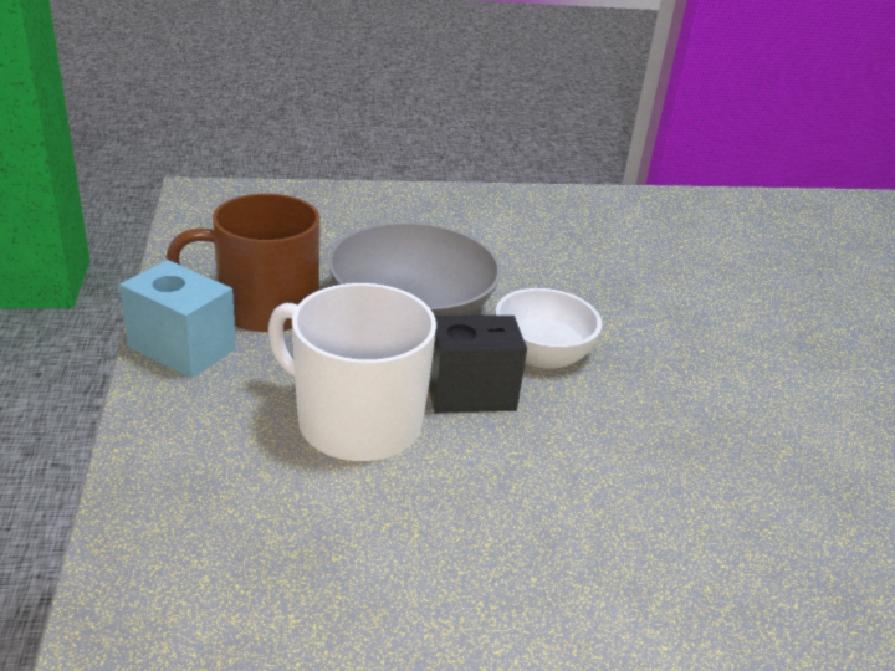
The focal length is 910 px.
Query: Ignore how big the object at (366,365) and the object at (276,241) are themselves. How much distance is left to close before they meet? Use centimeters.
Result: ~6.3 cm
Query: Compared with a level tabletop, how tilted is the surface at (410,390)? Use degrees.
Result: ~88 deg
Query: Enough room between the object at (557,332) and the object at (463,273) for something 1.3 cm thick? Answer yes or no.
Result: No
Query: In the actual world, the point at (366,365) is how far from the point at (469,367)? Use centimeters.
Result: ~10.0 cm
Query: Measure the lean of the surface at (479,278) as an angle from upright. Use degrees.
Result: ~37 deg
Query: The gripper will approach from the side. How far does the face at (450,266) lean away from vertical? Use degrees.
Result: ~44 deg
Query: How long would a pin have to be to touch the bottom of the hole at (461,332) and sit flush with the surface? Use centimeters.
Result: ~0.4 cm
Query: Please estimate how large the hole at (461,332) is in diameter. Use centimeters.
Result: ~2.1 cm
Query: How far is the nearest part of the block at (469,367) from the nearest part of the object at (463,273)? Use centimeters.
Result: ~2.8 cm
